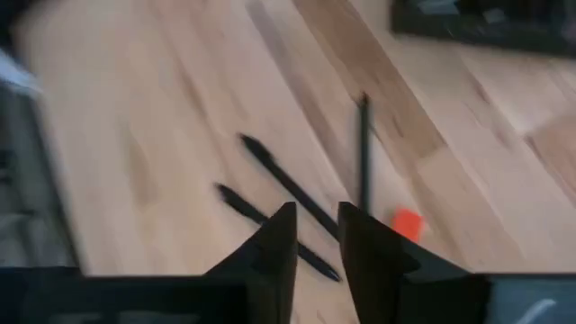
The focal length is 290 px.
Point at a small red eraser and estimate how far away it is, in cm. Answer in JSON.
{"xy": [407, 223], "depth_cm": 22.6}
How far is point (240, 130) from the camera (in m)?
0.288
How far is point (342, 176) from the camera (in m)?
0.250
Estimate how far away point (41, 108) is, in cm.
39.8
